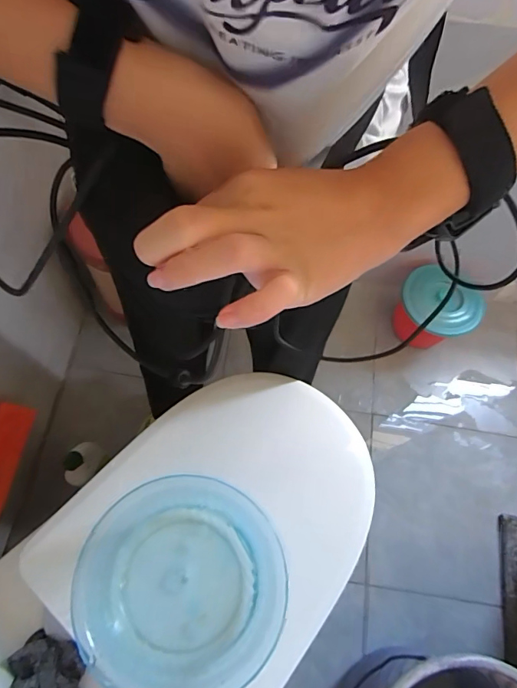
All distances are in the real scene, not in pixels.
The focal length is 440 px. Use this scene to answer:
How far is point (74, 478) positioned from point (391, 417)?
789 millimetres

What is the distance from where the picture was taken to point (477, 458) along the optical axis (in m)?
1.128

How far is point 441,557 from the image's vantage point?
3.400 feet

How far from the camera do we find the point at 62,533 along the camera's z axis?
1.840 ft

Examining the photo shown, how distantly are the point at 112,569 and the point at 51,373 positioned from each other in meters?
0.700

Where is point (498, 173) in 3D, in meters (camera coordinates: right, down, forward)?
(0.112, -0.079, 0.213)

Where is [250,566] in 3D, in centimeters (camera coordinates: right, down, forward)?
(-1.1, 28.6, 55.1)

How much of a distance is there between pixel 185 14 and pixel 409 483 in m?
1.115

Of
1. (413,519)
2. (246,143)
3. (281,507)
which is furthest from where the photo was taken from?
(413,519)

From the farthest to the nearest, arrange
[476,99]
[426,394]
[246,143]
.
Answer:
[426,394], [246,143], [476,99]

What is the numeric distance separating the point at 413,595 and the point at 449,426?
425 mm

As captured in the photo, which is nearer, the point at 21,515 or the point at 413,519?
the point at 21,515

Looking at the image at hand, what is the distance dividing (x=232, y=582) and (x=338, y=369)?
73.8 centimetres

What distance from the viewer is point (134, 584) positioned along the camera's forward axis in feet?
1.770

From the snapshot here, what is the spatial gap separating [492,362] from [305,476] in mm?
847

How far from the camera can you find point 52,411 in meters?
1.091

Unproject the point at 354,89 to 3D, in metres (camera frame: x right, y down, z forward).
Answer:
(0.055, -0.145, 0.261)

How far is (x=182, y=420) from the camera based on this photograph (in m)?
0.669

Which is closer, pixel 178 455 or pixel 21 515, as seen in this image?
pixel 178 455

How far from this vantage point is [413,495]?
1097 millimetres

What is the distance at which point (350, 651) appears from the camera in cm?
93.9

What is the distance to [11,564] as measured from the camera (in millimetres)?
605

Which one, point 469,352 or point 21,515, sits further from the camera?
point 469,352
